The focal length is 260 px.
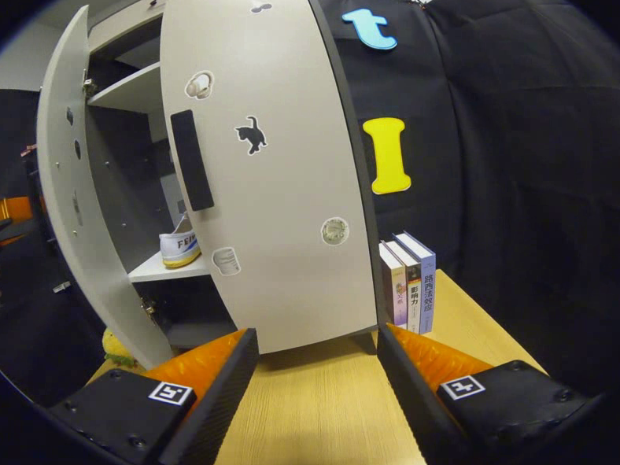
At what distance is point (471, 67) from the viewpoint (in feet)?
1.98

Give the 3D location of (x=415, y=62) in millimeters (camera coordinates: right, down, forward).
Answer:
(425, -765, 723)

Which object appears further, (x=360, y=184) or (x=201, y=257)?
(x=201, y=257)

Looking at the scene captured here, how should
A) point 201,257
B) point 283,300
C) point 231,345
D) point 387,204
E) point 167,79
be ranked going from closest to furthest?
point 231,345 < point 167,79 < point 283,300 < point 201,257 < point 387,204

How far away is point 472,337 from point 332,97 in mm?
657

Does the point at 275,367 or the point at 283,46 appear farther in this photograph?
the point at 275,367

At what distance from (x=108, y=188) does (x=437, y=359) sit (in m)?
0.61

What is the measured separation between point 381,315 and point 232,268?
298mm

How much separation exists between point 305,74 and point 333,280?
370 millimetres

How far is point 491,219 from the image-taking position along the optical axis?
82.6 cm

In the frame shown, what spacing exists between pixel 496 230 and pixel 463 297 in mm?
404

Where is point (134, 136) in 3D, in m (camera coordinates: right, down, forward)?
(-0.470, -0.282, 0.506)

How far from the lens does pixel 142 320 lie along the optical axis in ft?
1.37

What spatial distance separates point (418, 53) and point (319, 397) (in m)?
1.32

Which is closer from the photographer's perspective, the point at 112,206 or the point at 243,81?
the point at 243,81

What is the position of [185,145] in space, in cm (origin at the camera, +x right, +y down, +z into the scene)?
(-15.9, -12.2, 27.4)

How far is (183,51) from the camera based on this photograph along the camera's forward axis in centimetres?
25.5

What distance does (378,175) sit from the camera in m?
0.85

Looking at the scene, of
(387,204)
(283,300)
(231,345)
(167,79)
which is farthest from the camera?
(387,204)

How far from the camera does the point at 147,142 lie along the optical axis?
1.857 ft

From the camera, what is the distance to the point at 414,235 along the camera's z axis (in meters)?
0.95

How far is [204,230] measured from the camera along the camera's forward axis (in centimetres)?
35.4

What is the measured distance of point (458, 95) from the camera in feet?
2.46
